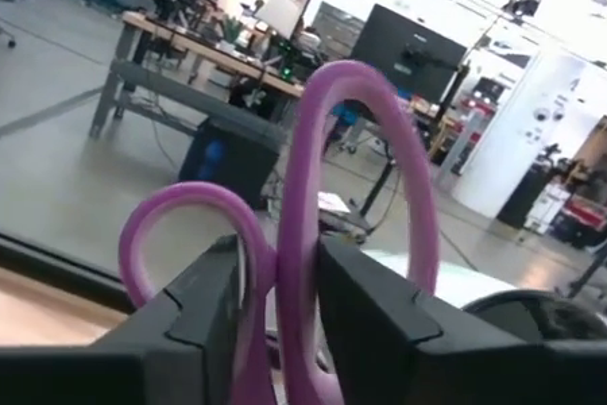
**Question:** How much should the hand move in the plane at right angles to the fingers to point right at the scissors?
**Answer:** Right: 16 mm, then up: 42 mm.

**Question:** What is the depth gap between the gripper fingertips and the scissors, along the approach direction only?
**Answer:** 21 mm.

